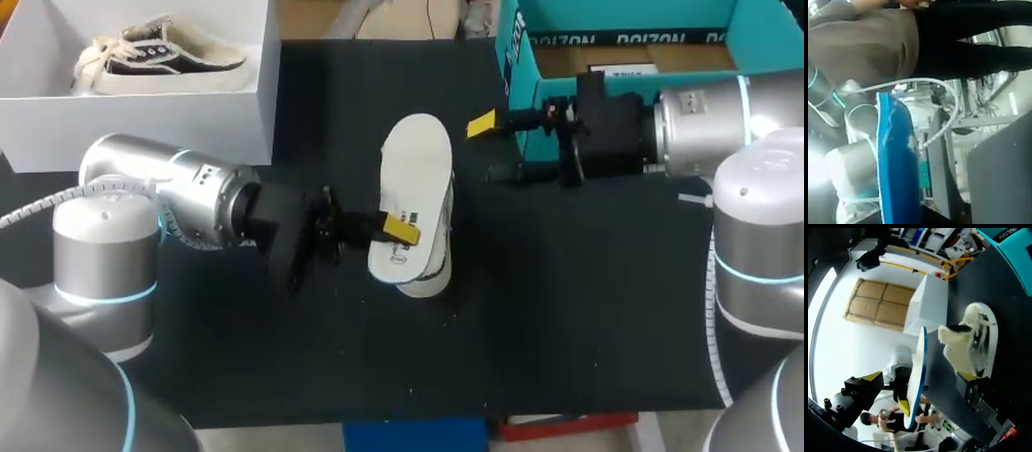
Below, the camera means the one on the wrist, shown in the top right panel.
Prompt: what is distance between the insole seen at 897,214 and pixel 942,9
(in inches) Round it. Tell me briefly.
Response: Estimated: 43 inches.

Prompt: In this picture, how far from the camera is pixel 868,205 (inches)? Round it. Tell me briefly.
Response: That's 15 inches.

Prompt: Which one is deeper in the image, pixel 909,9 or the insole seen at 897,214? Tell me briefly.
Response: I think pixel 909,9.

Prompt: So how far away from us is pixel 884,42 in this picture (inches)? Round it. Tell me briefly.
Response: Its depth is about 34 inches.

